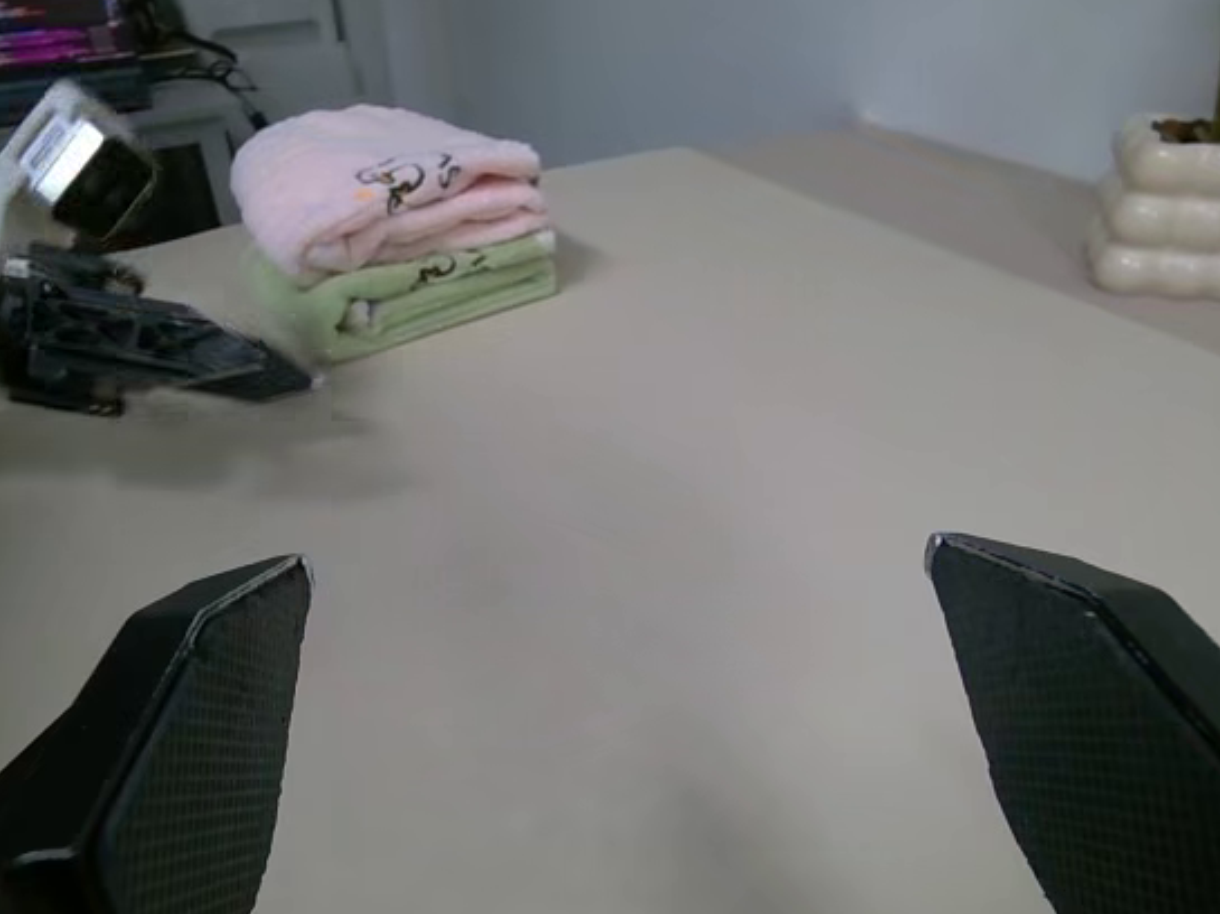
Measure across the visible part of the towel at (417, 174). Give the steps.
Physical size ~ 16.4 cm
Edges: (243, 208), (535, 152)
Apparent size = sqrt((535 - 243)**2 + (208 - 152)**2) = 297 px
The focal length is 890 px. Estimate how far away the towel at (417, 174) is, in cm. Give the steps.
Depth = focal length * physical size / apparent size = 890 * 16.4 / 297 = 49.1 cm
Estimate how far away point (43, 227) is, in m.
0.331
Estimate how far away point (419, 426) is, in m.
0.415
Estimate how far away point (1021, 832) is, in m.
0.082
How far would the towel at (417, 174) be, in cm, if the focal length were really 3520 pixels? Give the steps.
Depth = focal length * physical size / apparent size = 3520 * 16.4 / 297 = 194.4 cm
